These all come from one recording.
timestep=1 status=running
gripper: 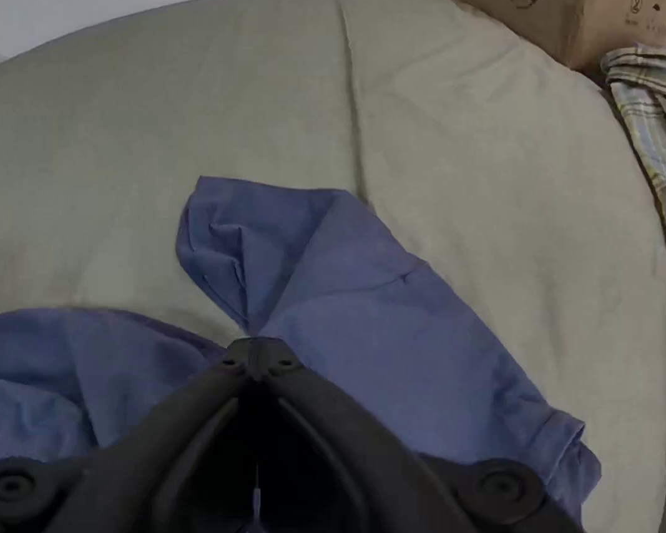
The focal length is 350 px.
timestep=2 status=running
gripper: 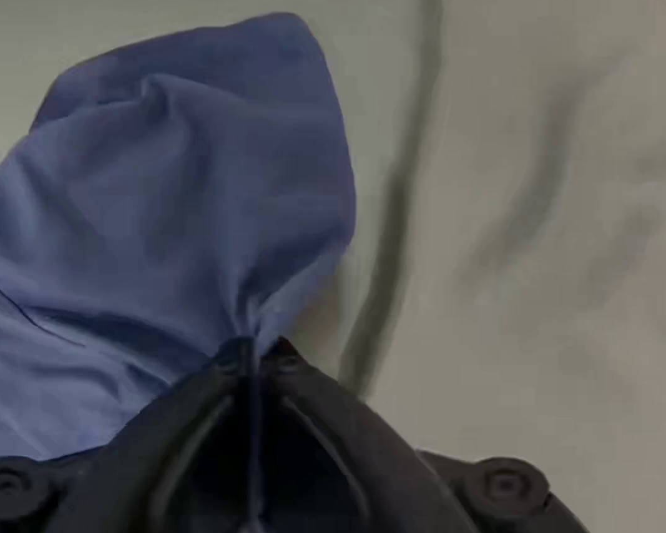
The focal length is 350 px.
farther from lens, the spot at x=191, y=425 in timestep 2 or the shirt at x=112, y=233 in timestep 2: shirt at x=112, y=233 in timestep 2
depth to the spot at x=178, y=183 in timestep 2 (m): 0.145
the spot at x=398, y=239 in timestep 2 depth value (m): 0.139
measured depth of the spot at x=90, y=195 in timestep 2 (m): 0.141
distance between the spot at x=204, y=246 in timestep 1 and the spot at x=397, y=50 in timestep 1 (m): 0.389
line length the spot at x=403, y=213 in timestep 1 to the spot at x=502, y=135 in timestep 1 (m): 0.164
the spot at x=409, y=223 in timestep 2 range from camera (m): 0.140
